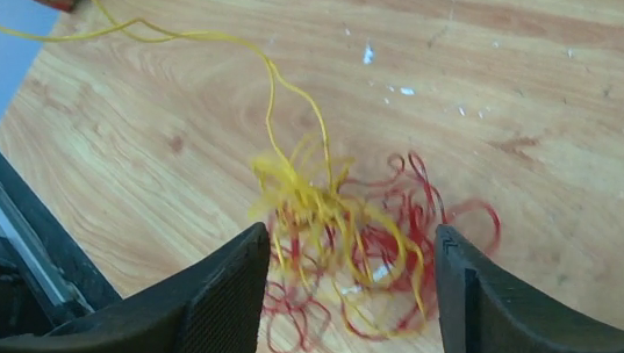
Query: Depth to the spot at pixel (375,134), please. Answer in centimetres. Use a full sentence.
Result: Seen from the camera, the spot at pixel (375,134) lies at a depth of 28.4 cm.
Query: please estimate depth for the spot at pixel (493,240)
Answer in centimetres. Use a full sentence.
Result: The range from the camera to the spot at pixel (493,240) is 22.2 cm.
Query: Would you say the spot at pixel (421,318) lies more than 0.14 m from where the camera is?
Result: Yes
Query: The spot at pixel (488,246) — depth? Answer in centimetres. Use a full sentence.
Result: The depth of the spot at pixel (488,246) is 22.3 cm.
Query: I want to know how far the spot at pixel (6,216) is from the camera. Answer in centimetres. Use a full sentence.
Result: Seen from the camera, the spot at pixel (6,216) lies at a depth of 54.4 cm.
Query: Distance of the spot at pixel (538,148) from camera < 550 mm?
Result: Yes
